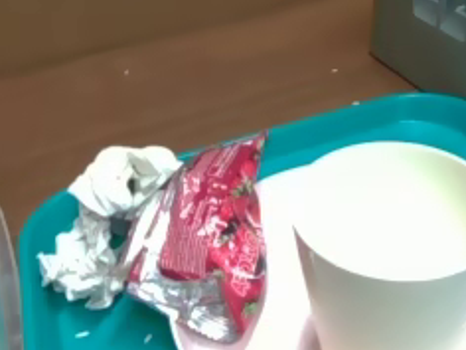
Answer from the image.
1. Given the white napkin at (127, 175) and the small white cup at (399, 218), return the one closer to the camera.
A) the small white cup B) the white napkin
A
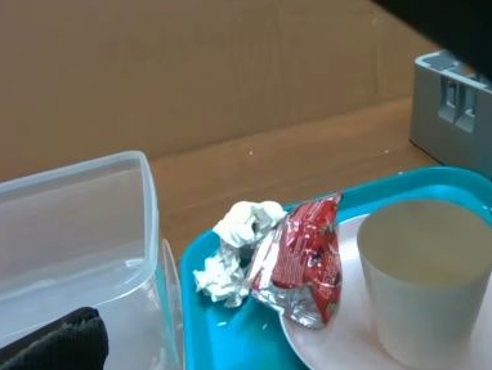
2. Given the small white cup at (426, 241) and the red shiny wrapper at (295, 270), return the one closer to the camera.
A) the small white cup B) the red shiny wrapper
A
